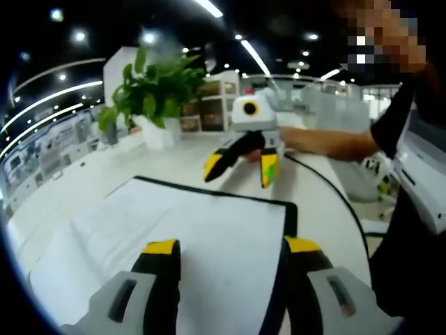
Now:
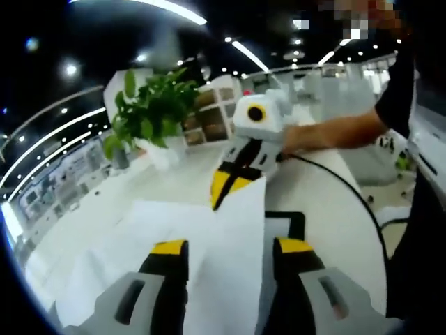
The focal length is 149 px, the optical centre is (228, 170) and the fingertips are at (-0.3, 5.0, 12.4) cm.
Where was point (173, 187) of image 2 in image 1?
[165, 167]
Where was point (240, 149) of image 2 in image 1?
[236, 140]
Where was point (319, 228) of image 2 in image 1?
[308, 222]
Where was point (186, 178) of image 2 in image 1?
[179, 160]
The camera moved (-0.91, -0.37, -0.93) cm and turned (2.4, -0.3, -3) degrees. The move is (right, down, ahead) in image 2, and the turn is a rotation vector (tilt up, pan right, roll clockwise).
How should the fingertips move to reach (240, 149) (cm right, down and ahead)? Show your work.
Match in image 1: (236, 140)
Lens distortion: small
Corrected for the turn = (236, 140) rotated by (-2.4, 0.3, 3) degrees = (238, 147)
Parallax in x = 238 − 240 = -2 px, too small to triangulate
Depth ≈ 24.0 cm
Right of the camera = (x − centre x) × depth ÷ focal length = (240 − 228) × 24.0 ÷ 149 = 1.9 cm
Down from the camera = (y − centre y) × depth ÷ focal length = (149 − 170) × 24.0 ÷ 149 = -3.4 cm
From the fingertips = (right, down, depth) − fingertips = (1.9, -3.4, 24.0) − (-0.3, 5.0, 12.4) = (2.2, -8.4, 11.6) cm
Is that point where the fingertips would close? no
